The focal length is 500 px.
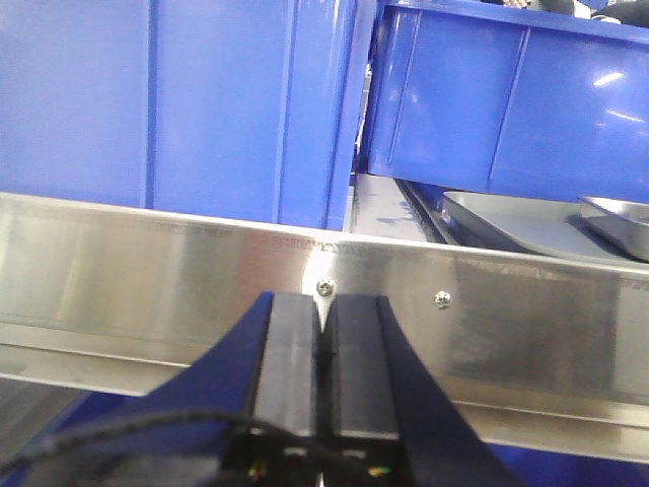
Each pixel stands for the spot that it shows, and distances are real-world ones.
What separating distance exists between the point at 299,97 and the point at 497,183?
1.084 feet

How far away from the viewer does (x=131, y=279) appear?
0.836 feet

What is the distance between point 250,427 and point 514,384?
8.47 inches

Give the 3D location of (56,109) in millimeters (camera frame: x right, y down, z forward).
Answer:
(-140, -61, 276)

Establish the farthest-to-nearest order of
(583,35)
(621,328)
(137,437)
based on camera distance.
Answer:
(583,35) → (621,328) → (137,437)

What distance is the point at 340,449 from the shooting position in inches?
3.00

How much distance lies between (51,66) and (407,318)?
22.9cm

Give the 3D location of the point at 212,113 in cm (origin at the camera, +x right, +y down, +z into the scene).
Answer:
(-5.4, -5.9, 27.3)

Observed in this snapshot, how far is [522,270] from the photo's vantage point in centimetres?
24.0

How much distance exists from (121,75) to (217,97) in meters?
0.051

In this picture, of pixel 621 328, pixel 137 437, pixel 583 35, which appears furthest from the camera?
pixel 583 35

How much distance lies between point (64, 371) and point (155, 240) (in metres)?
0.087

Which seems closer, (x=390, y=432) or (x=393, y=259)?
(x=390, y=432)

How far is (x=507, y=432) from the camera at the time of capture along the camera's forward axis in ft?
0.822

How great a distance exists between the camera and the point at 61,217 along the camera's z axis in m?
0.253

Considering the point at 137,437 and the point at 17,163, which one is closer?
the point at 137,437

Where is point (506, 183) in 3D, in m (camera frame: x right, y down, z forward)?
(0.205, -0.040, 0.531)

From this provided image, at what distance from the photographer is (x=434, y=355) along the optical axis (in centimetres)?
24.9

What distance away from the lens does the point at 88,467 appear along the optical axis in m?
0.058

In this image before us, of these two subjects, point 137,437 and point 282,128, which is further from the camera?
point 282,128

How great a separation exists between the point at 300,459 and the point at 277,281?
0.599 ft

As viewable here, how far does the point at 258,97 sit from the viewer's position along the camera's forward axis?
0.270m

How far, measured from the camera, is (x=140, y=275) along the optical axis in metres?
0.254
